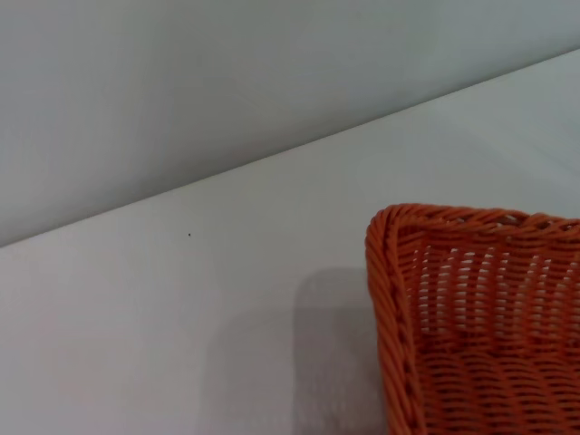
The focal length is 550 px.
depth reading for the spot at [94, 391] ... 0.334 m
viewer distance to the spot at [362, 221] ... 0.444 m
d(the spot at [57, 385], the spot at [362, 221]) ... 0.248 m
the spot at [94, 391] to the spot at [202, 393] dist ... 0.065 m
the spot at [176, 421] camera depth ... 0.322 m
the spot at [57, 385] distance from lens ... 0.337 m
